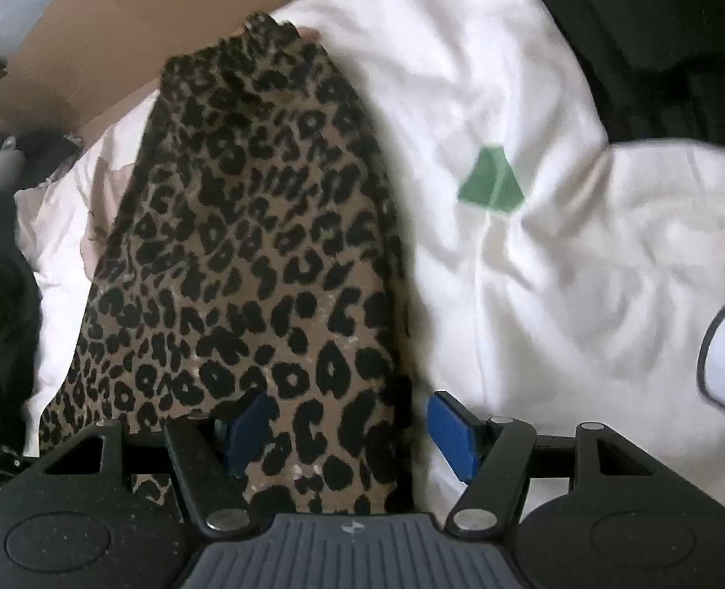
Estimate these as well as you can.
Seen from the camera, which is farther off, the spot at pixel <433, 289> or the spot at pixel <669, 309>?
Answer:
spot at pixel <433, 289>
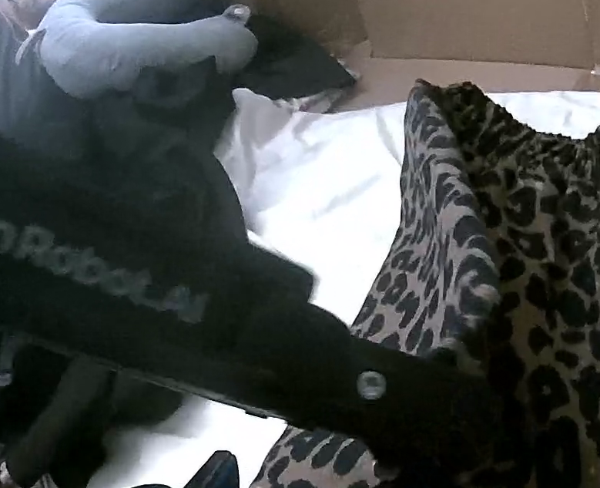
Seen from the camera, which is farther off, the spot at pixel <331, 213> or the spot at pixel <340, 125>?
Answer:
spot at pixel <340, 125>
